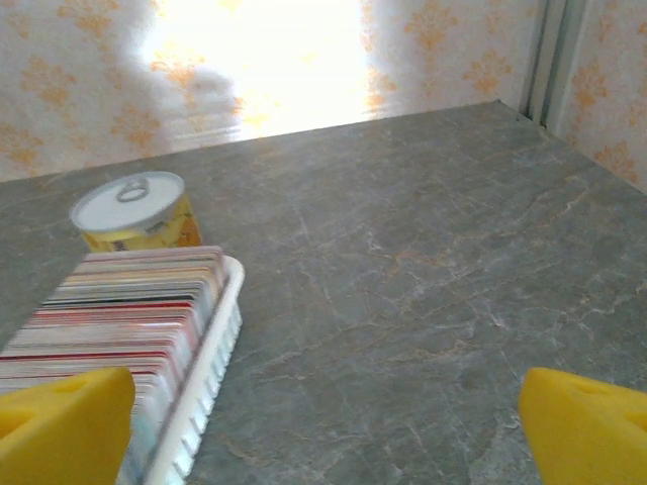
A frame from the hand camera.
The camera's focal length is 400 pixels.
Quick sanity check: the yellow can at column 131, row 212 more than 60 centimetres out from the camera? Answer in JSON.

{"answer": false}

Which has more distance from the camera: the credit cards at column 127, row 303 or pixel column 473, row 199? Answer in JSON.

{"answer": "pixel column 473, row 199"}

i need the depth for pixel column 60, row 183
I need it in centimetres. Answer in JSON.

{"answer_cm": 45}

